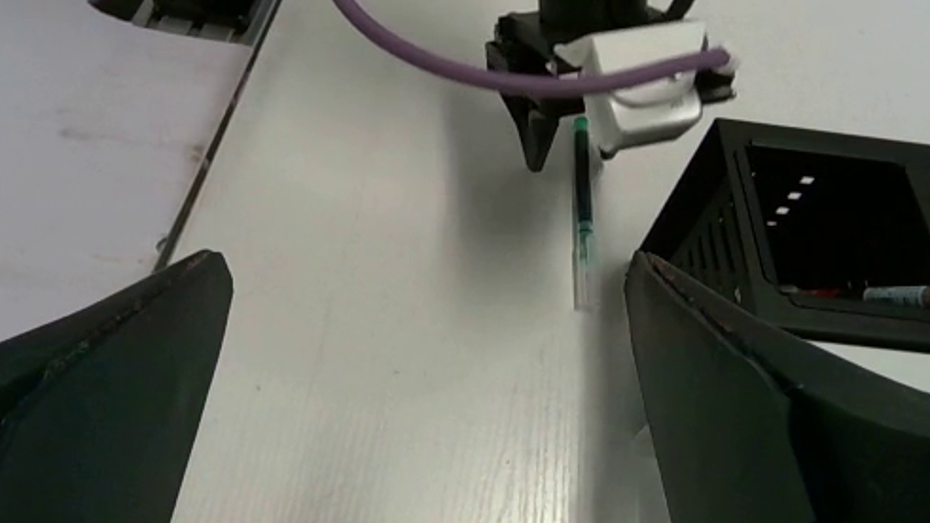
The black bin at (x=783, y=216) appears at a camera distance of 38 centimetres.
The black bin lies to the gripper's right.
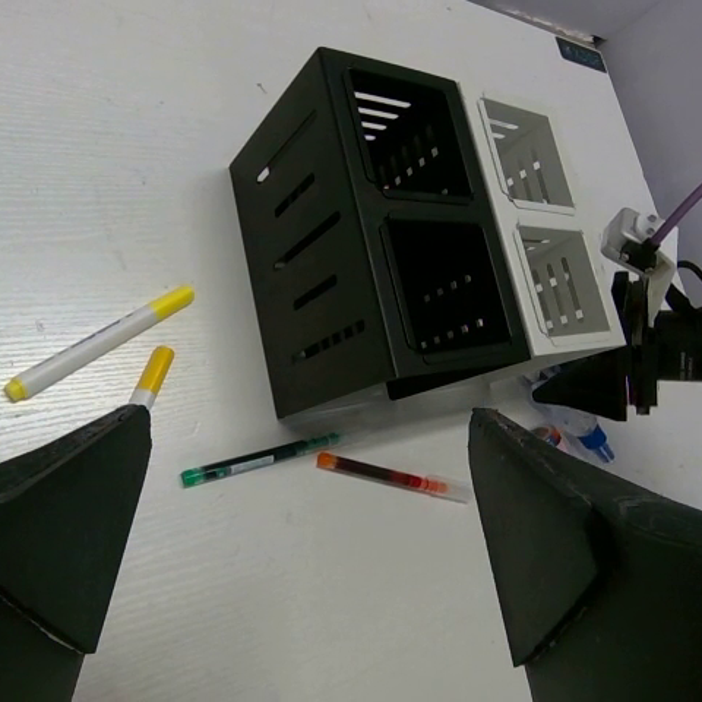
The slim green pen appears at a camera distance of 36 centimetres.
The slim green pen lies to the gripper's left.
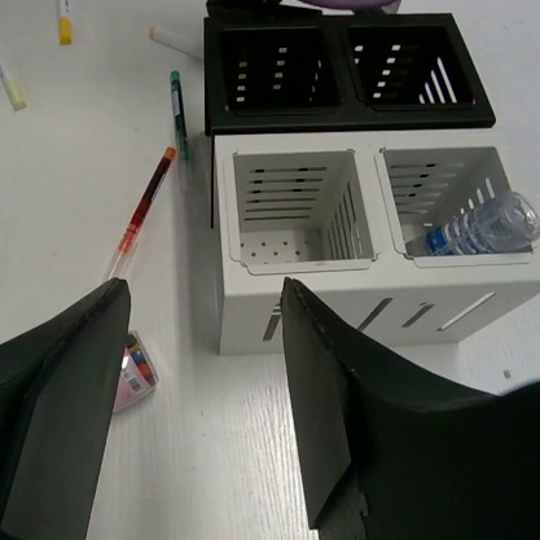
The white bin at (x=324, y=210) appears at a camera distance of 38 centimetres.
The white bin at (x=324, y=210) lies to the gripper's right.
